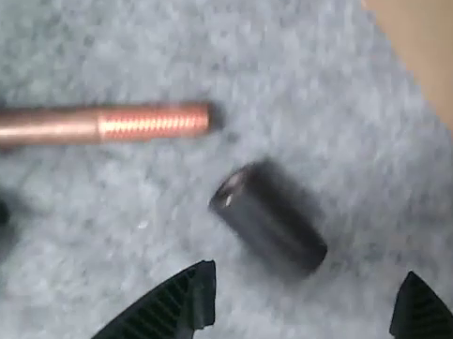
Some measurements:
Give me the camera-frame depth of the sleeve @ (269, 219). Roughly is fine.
about 12 cm
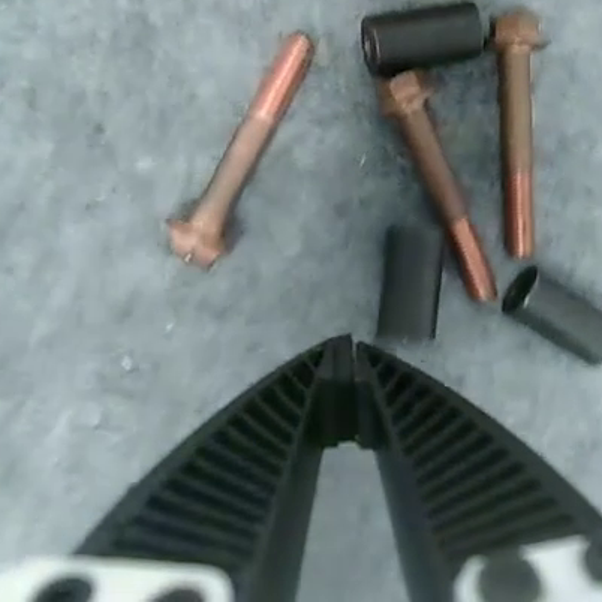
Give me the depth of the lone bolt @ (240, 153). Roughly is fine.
about 17 cm
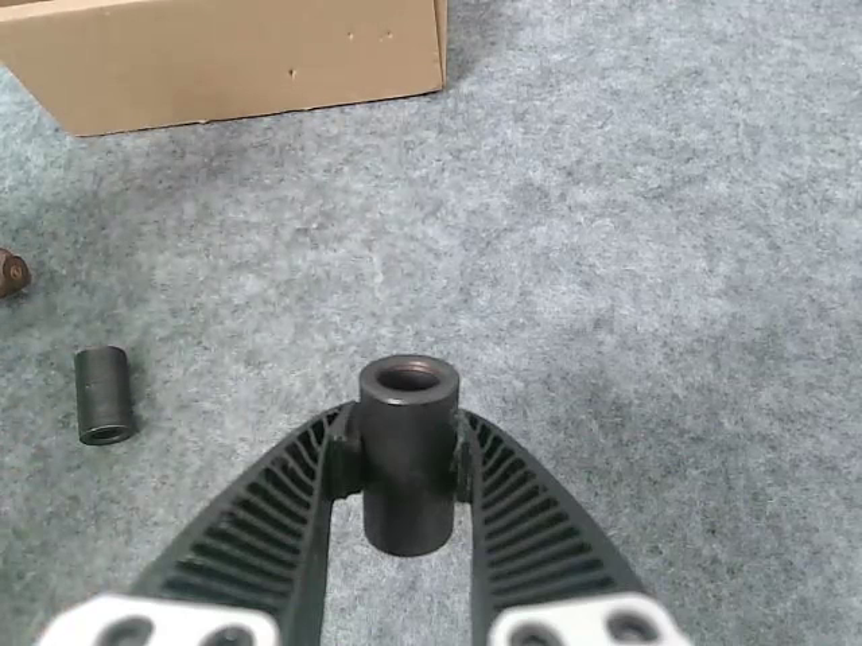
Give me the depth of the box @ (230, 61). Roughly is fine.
about 26 cm
